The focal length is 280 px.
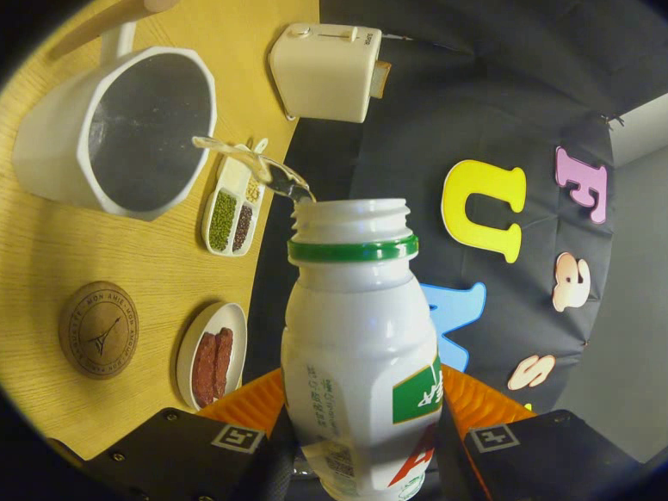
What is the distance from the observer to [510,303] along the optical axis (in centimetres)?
68.8

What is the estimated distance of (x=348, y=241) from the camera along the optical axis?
7.5cm

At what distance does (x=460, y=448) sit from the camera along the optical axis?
2.35 inches

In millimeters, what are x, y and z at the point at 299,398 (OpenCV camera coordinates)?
(-13, 56, 82)

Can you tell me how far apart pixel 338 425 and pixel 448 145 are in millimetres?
807

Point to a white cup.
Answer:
(113,133)

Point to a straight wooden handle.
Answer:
[118, 15]

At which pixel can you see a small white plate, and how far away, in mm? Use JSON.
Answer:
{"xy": [190, 340], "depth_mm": 245}

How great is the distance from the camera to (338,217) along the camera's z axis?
7.5 cm

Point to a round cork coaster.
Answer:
(99, 329)

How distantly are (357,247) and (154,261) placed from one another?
0.219 metres

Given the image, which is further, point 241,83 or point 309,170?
point 309,170

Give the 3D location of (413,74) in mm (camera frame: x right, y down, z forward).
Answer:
(228, -641, 699)

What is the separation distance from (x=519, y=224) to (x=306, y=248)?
0.831 metres

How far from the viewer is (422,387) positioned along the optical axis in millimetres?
75

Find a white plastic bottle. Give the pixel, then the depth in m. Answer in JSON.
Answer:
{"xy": [358, 344], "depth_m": 0.072}

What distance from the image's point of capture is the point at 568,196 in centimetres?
70.4

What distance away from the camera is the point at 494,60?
2.314 feet

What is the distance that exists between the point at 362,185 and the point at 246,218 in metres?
0.379

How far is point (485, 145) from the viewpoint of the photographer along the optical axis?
699 mm

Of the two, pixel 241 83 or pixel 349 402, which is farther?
pixel 241 83

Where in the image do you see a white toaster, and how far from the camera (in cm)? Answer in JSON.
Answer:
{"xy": [326, 71], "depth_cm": 33.1}

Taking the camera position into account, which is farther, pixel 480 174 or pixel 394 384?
pixel 480 174
